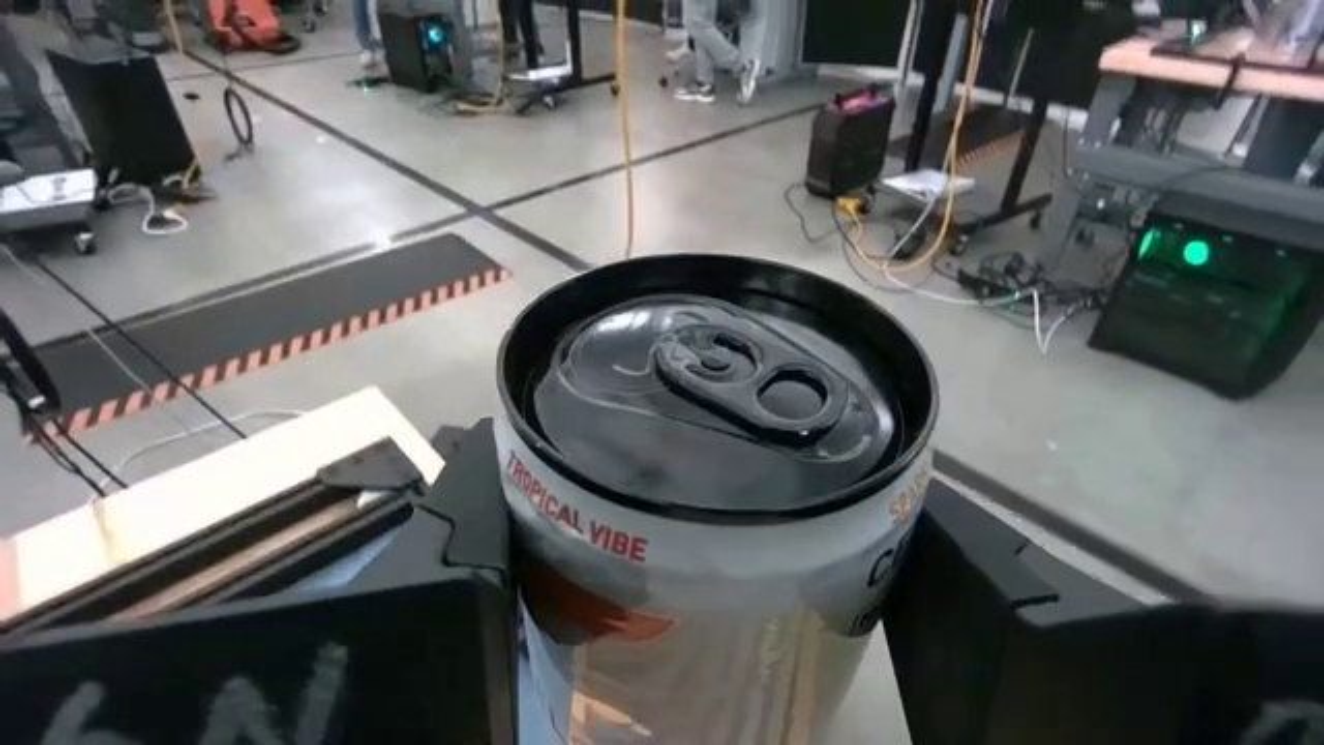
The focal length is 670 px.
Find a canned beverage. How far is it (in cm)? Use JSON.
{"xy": [718, 390], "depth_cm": 9.3}
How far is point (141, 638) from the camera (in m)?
0.042
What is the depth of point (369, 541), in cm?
47.3
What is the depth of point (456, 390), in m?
1.928
